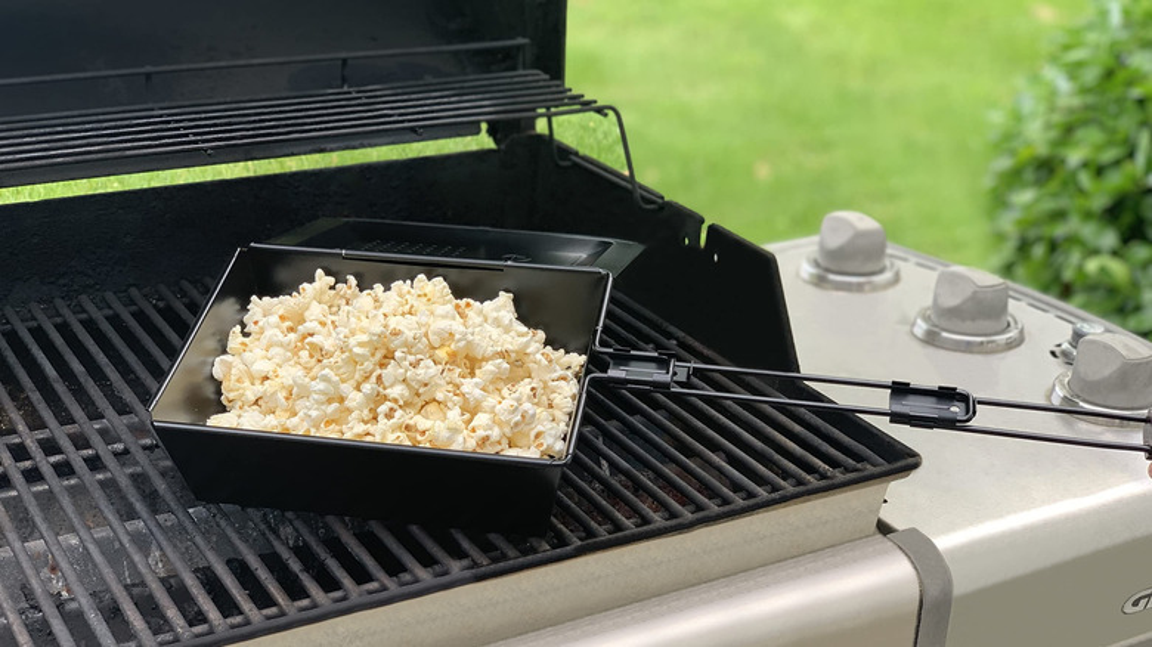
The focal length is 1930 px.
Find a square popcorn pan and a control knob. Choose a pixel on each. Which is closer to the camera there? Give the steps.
Square popcorn pan: at (371, 461), depth ~ 96.1 cm
Control knob: at (969, 313), depth ~ 127.7 cm
Compare the depths: 96.1 < 127.7
Closer: square popcorn pan
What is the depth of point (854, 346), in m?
1.281
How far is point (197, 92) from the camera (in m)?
1.318
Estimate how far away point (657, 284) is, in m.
1.243
